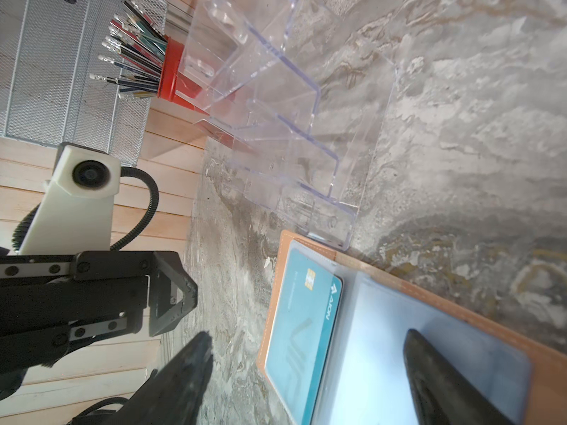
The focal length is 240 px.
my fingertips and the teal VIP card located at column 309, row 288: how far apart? 6.0 centimeters
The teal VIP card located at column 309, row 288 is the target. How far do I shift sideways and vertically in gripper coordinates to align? left: 0.1 centimeters; down: 2.4 centimeters
